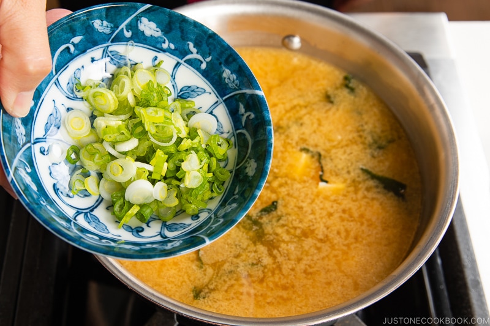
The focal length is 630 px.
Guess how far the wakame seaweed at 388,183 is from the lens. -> 15.7 inches
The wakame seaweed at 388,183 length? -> 1.3 inches
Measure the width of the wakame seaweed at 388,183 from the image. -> 0.3 inches
